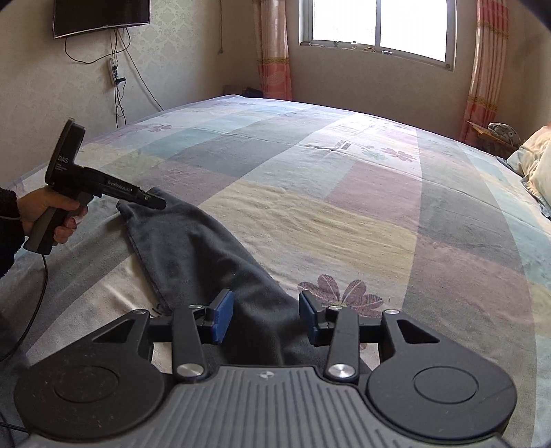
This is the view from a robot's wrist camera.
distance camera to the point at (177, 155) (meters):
0.62
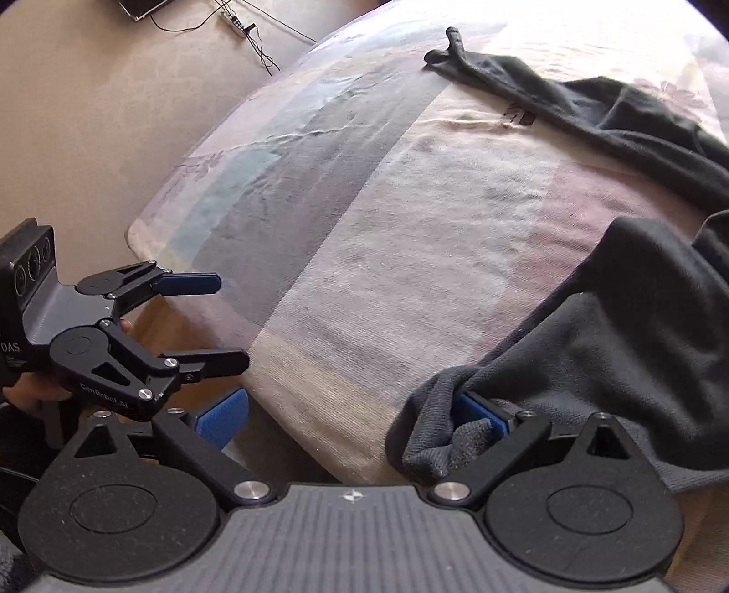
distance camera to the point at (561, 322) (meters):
0.14
